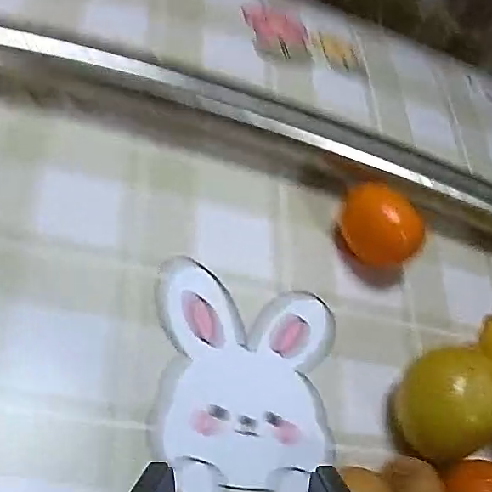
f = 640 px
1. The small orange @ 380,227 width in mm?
Roughly 40 mm.
